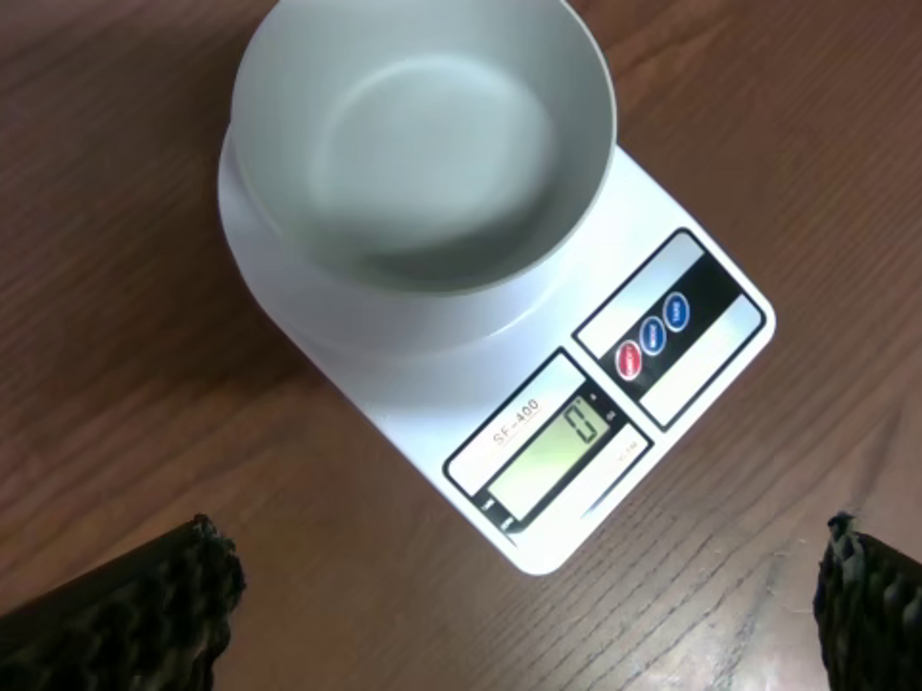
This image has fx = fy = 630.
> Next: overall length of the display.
5.1 centimetres
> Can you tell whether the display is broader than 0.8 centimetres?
Yes
